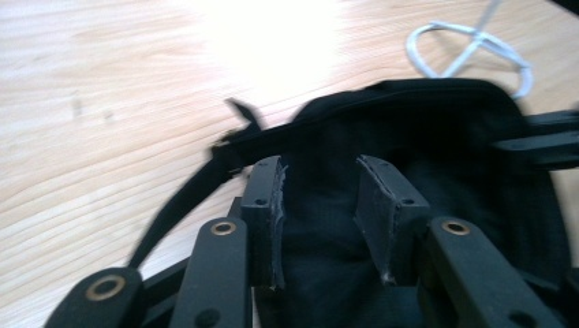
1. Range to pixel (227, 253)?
6.3 centimeters
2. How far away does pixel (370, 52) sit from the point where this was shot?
32.3 centimeters
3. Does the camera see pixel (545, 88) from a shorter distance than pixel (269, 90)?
No
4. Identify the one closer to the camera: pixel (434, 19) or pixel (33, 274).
Pixel (33, 274)
